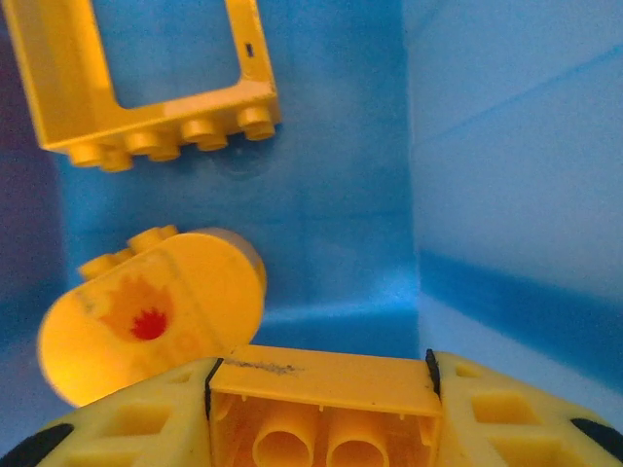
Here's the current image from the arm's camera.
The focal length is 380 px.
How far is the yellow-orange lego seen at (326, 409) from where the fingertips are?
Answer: 0.017 m
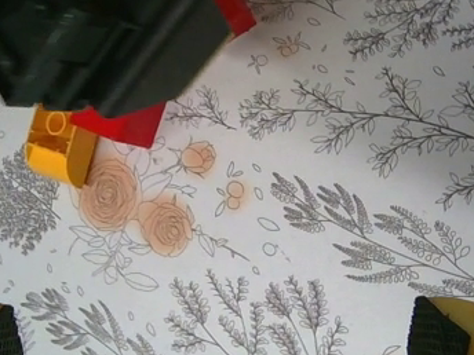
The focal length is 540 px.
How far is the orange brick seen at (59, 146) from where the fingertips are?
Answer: 0.209 m
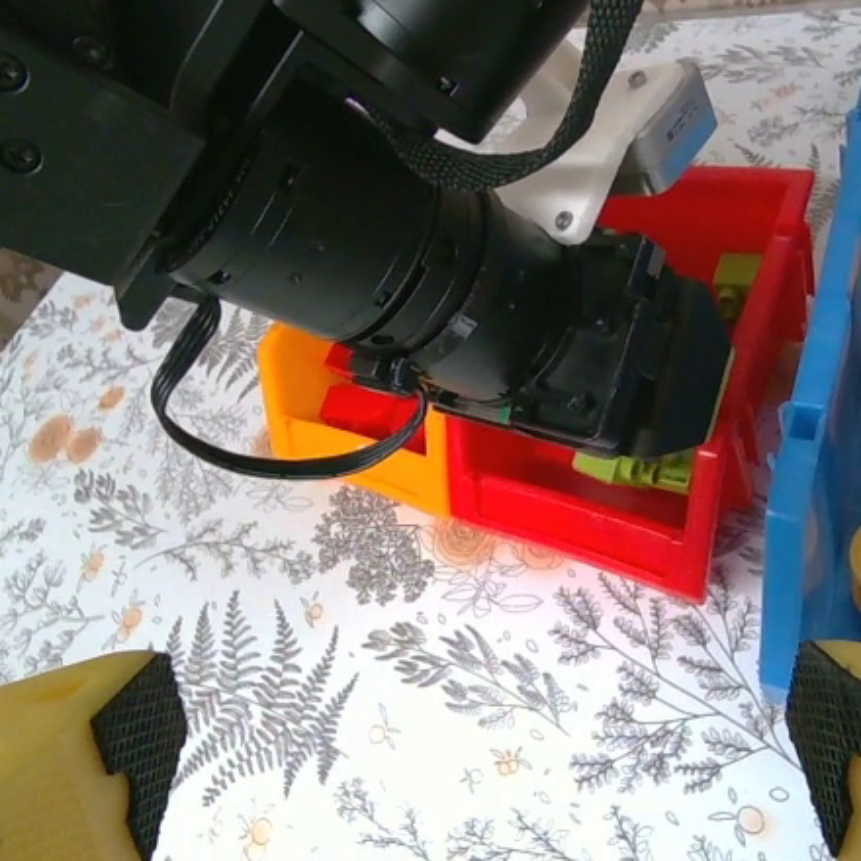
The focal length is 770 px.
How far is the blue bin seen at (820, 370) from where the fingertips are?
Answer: 0.180 m
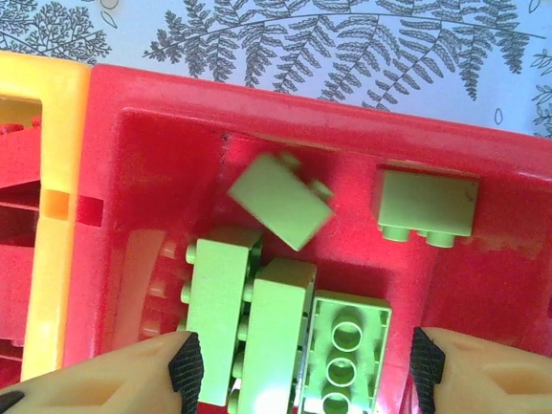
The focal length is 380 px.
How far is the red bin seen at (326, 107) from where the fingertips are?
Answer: 0.058 m
